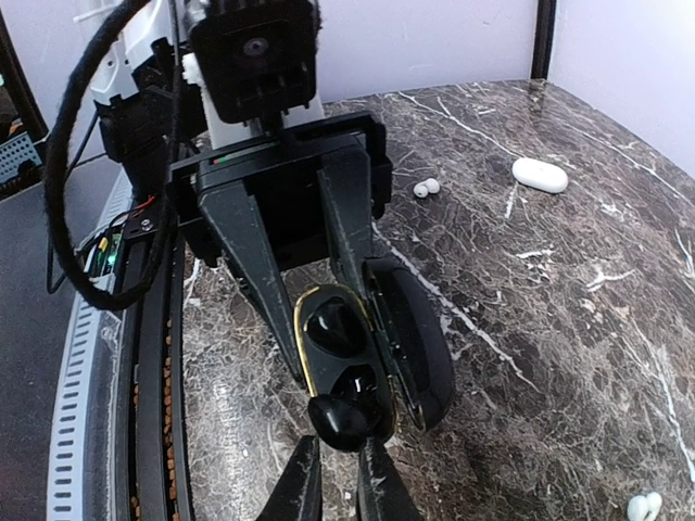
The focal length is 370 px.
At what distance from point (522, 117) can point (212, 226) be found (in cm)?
55.0

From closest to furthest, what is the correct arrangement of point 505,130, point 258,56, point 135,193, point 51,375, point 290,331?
point 258,56, point 290,331, point 51,375, point 135,193, point 505,130

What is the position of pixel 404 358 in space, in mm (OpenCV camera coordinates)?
(18, 26, 98)

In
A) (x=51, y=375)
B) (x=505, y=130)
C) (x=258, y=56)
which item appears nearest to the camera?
(x=258, y=56)

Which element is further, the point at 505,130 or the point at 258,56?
the point at 505,130

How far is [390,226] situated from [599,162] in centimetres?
33.1

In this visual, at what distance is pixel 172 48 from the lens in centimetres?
20.8

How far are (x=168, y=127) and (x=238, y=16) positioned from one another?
18.6 centimetres

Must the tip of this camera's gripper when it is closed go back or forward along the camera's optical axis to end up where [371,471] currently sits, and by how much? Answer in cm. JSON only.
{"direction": "back", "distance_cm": 2.2}

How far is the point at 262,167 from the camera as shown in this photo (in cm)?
14.1

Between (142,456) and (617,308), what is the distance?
1.287 feet

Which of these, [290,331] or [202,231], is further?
[202,231]

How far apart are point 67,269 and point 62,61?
1.961 feet

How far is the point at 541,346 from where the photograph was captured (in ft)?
0.804

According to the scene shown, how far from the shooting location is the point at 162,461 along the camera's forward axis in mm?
210

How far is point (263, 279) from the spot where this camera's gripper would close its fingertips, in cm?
6.1

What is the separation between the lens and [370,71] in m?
0.617

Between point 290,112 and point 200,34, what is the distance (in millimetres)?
76

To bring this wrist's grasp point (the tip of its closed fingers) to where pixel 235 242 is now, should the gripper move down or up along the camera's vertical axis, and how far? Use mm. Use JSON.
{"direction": "up", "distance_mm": 59}

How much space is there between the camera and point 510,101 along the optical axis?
0.555m

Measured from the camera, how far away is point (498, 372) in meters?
0.237

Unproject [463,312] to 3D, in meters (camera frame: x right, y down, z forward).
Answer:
(0.098, 0.039, 0.277)

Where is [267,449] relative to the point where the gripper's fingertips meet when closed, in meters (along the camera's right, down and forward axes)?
(-0.045, 0.070, 0.123)

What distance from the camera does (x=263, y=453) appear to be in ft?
0.705

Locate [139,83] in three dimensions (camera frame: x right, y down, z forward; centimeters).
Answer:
(-15.2, -13.7, 23.6)

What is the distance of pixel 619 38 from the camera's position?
44.4cm

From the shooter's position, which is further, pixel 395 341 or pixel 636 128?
pixel 636 128
